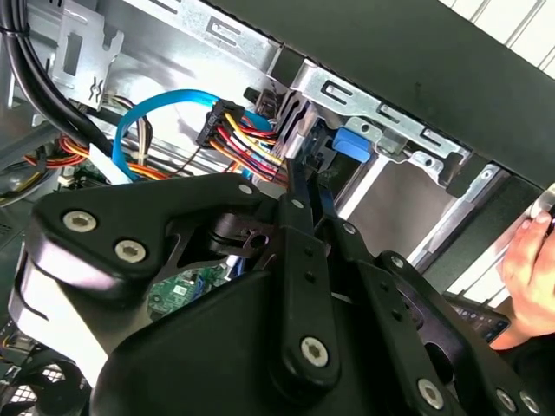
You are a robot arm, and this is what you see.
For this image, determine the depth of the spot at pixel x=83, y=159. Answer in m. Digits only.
0.273
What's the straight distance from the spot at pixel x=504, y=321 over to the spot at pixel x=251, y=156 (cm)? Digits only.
44.8
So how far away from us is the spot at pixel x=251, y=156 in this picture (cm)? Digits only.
15.9
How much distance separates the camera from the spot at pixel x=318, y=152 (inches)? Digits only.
6.4
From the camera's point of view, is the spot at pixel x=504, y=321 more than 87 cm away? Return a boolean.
false
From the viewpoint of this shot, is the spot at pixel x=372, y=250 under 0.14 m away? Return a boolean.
false
